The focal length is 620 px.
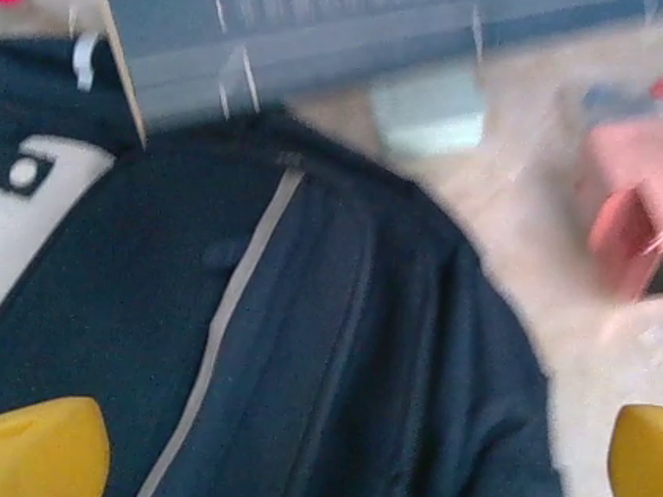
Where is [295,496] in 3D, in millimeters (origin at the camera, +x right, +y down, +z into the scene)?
(-11, 78, 201)

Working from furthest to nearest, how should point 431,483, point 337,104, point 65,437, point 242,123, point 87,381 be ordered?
point 337,104, point 242,123, point 87,381, point 431,483, point 65,437

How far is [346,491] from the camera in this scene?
8.18 inches

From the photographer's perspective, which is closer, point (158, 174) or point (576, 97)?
point (158, 174)

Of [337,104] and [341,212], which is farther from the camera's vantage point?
[337,104]

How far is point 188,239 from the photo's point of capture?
268 mm

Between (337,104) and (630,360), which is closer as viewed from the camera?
(630,360)

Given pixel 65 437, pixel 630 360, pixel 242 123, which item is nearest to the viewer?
pixel 65 437

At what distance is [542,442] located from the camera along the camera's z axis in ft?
0.73

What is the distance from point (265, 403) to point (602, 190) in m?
0.19

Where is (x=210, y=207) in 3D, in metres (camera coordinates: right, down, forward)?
(-0.053, -0.018, 0.275)

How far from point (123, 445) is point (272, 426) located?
0.06 meters

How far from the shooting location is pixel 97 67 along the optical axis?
0.36m

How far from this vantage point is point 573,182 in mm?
348

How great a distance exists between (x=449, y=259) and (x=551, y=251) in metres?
0.10

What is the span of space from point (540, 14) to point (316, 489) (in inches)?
6.17

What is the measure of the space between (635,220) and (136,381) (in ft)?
0.74

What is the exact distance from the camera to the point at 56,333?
259mm

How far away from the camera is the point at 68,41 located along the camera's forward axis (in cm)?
37.4

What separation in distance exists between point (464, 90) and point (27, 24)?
1.193 ft

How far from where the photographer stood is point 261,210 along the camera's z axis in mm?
266

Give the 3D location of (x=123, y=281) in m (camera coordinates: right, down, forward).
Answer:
(-0.087, 0.014, 0.265)

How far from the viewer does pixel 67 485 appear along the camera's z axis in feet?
0.29
